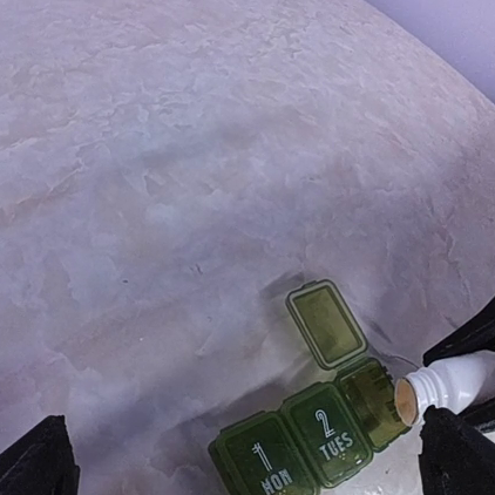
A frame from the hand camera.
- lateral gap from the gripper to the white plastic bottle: 8.6 cm right
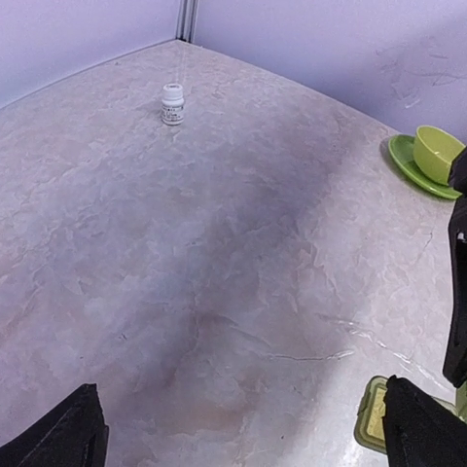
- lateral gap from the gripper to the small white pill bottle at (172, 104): 8.5 cm left
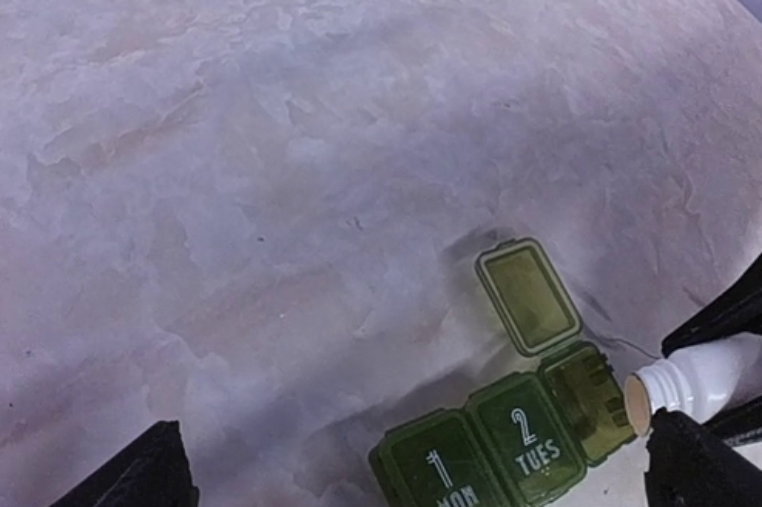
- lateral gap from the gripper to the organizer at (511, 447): 2.8 cm right
